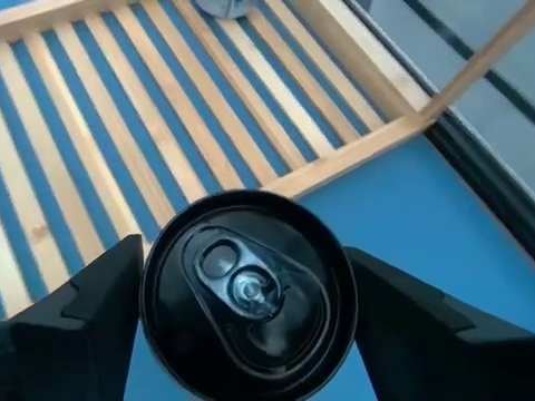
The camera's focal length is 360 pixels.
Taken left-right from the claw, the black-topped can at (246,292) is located 4 millimeters left.
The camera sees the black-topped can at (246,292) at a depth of 92 millimeters.
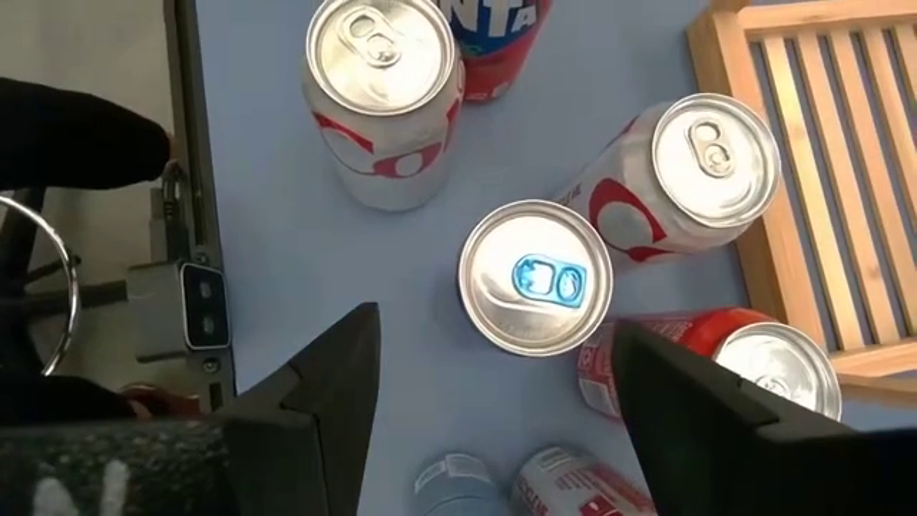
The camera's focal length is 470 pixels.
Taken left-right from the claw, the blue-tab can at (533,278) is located 12 millimeters right.
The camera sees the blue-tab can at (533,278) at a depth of 153 millimeters.
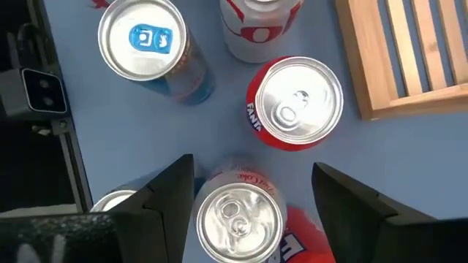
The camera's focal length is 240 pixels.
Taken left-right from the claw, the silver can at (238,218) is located 10 millimeters left.
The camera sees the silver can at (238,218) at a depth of 146 millimeters.
